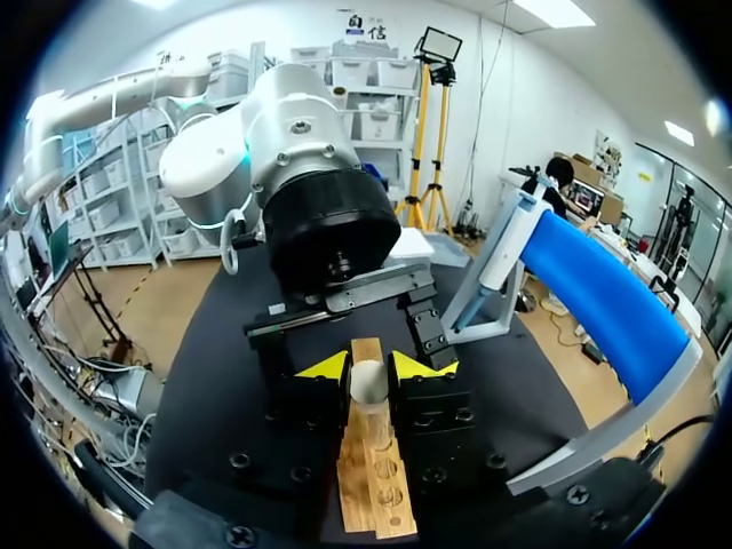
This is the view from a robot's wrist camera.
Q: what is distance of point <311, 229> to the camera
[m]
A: 0.090 m
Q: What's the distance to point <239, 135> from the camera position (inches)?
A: 7.2 in
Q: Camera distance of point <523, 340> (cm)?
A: 38.7 cm
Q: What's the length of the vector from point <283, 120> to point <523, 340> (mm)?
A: 503 mm
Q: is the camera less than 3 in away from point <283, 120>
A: no
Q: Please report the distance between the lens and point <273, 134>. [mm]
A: 150 mm
